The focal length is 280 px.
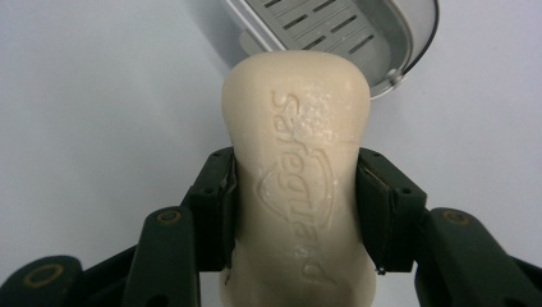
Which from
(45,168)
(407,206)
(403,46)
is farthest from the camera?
(403,46)

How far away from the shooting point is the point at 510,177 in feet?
0.680

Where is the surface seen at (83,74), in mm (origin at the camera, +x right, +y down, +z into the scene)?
(-121, -51, 178)

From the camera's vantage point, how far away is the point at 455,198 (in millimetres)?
199

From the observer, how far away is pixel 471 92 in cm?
21.0

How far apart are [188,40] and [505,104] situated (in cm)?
24.2

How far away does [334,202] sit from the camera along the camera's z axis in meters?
0.072

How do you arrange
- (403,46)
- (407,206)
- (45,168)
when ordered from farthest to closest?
(403,46), (45,168), (407,206)

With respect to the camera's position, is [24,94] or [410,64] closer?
[24,94]

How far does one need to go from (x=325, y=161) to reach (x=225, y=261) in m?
0.036

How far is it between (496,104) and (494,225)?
92mm

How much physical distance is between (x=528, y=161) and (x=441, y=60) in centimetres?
10.2

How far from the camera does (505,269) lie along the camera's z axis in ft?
0.160

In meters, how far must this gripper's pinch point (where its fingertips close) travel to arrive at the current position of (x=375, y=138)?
0.107

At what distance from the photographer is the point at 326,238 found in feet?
0.231

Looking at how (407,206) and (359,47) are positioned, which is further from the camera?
(359,47)

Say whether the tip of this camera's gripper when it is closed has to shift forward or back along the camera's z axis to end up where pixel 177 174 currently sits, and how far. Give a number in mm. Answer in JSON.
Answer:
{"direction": "forward", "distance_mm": 67}

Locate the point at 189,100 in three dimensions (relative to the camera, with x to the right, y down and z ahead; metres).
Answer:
(-0.054, -0.035, 0.185)

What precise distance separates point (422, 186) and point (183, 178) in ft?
0.541

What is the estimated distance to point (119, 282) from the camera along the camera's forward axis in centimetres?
6.1

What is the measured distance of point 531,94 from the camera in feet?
0.713

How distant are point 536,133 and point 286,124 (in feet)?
0.815

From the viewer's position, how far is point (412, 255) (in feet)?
0.226

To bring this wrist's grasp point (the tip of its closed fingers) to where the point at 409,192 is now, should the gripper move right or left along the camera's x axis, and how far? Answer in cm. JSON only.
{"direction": "right", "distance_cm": 2.5}

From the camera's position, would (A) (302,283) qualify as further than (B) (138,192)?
No

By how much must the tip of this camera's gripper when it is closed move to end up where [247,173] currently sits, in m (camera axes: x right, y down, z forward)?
(-0.015, -0.001, -0.036)

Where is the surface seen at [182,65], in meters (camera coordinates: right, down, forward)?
(-0.059, -0.059, 0.186)
